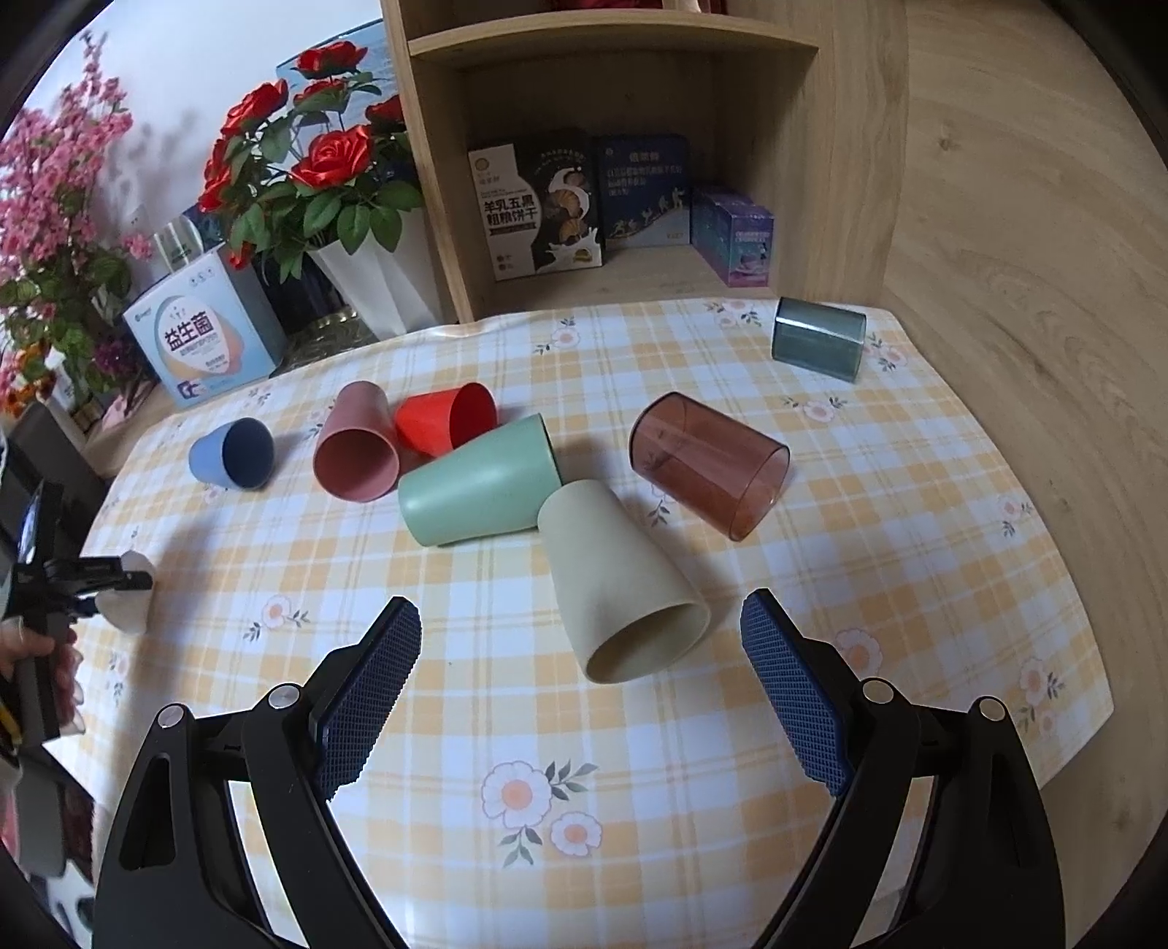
**Check which of the green cup located at 493,485 and the red cup located at 436,423 is farther from the camera. Tell me briefly.**
The red cup, it's more distant.

**Judging by the image, how wide do you think the beige cup located at 630,611 is? Tell me briefly.**
Roughly 6.0 cm.

**Before I go further, how long is the beige cup located at 630,611? Tell me briefly.**
About 12.0 cm.

**check: width of the green cup located at 493,485 < 10 cm? Return a boolean.**
True

